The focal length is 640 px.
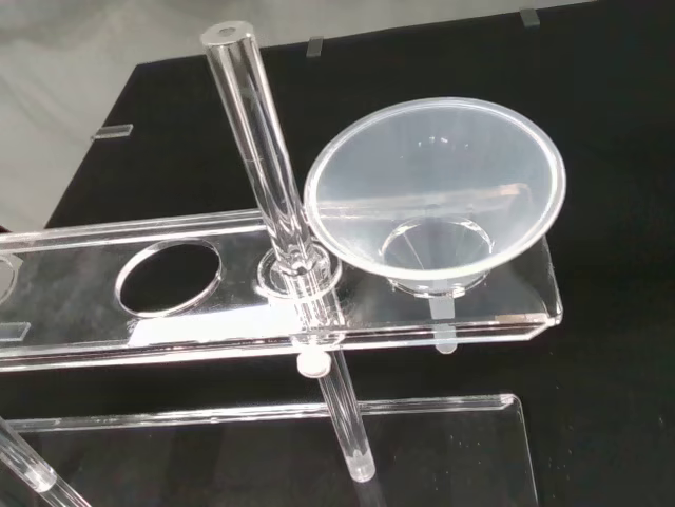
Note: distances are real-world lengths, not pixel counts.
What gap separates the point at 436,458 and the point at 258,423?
0.392ft

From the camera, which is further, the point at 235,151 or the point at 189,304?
the point at 235,151

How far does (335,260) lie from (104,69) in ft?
3.518

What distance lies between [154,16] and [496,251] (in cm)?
103.9

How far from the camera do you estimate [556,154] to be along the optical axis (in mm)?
221

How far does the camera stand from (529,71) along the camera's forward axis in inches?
27.00

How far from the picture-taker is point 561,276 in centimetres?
48.2

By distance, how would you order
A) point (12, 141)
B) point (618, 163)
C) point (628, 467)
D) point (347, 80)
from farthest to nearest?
point (12, 141)
point (347, 80)
point (618, 163)
point (628, 467)

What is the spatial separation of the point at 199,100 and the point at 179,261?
1.682ft

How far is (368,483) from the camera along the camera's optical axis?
38.9 centimetres

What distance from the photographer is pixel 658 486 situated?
362mm

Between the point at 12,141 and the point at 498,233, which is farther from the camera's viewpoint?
the point at 12,141

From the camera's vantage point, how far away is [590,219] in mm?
518

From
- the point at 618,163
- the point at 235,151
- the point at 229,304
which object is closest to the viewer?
the point at 229,304

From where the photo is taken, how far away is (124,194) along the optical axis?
64.6 centimetres

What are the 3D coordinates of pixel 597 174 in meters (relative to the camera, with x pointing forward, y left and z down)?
(0.555, -0.220, -0.068)

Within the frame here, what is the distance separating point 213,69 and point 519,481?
29.5 cm

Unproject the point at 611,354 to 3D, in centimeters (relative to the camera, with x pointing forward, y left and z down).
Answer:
(42.7, -17.8, 6.6)

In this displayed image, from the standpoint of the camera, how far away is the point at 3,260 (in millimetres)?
304

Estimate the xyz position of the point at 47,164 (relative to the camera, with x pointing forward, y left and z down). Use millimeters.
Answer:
(1352, 608, -189)

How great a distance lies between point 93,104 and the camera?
1244 mm

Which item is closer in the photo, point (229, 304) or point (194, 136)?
point (229, 304)

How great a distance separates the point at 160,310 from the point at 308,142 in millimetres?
424
